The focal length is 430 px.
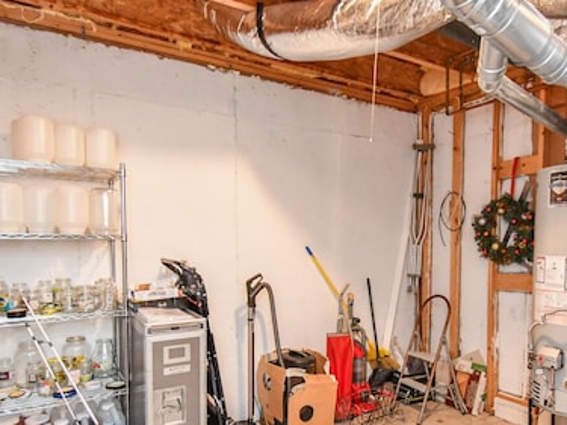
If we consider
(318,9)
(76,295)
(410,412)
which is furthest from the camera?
(410,412)

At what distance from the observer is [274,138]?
363cm

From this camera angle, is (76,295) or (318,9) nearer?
(318,9)

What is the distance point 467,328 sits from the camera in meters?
3.67

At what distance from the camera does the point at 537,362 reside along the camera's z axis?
2.39 metres

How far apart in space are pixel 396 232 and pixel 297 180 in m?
1.21

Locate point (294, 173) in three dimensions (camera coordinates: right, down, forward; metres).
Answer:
(0.11, -0.32, 3.71)

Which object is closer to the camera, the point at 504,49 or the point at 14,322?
the point at 504,49

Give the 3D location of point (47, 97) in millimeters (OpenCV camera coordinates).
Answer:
(-1403, -679, 2963)

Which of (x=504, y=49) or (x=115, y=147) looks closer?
(x=504, y=49)

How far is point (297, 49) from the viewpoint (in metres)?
2.56

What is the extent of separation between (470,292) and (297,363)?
1745mm

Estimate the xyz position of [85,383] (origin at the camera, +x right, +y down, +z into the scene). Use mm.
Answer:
(-1135, 1010, 2626)

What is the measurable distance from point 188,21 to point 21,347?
7.50 feet

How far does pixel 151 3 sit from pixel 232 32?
0.54 metres

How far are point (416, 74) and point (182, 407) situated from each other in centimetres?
349

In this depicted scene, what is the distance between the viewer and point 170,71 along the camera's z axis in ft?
10.9

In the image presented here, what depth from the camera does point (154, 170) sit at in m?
3.21

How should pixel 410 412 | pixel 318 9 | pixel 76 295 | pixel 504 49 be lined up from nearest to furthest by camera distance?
pixel 504 49
pixel 318 9
pixel 76 295
pixel 410 412

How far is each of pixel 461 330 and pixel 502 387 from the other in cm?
62

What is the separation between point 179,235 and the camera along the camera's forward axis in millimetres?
3259

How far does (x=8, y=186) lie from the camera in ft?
8.50

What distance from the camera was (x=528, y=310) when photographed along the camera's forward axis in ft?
10.3
